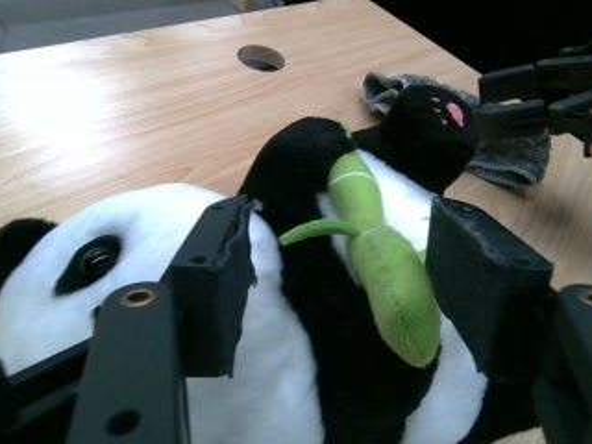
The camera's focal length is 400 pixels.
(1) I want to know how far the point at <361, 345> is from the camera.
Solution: 132 millimeters
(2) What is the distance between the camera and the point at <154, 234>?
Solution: 129 millimeters
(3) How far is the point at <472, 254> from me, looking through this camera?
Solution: 83 millimeters
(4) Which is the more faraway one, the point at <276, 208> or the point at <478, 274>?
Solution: The point at <276, 208>
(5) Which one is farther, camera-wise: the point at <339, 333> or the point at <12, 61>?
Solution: The point at <12, 61>
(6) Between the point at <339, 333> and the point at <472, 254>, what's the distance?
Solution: 62 millimeters
